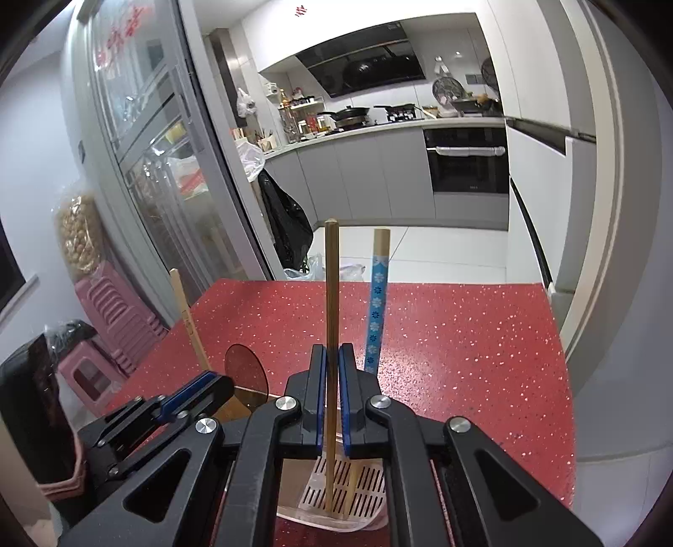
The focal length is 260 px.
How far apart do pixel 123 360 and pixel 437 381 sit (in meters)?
1.60

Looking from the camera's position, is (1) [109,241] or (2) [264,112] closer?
(1) [109,241]

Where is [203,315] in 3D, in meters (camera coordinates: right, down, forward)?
(-0.289, 0.064, 0.543)

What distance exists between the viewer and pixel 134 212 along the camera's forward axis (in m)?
0.85

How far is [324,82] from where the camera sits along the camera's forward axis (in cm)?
176.9

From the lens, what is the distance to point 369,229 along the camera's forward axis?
2028 millimetres

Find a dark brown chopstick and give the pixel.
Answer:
[331, 295]

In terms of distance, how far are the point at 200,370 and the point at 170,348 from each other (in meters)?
0.14

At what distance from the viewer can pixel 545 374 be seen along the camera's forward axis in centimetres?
22.0

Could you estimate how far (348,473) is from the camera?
202mm

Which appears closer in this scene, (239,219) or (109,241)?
(239,219)

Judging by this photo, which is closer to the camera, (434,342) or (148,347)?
(434,342)

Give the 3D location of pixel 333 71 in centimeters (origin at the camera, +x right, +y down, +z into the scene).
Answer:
(3.3, -185.9, 165.8)

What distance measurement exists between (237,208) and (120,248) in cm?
113.3

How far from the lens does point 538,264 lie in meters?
0.46

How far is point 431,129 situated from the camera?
1.33 meters

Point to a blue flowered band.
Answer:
(377, 303)

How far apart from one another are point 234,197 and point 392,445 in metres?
0.56

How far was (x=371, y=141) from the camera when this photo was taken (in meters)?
1.59
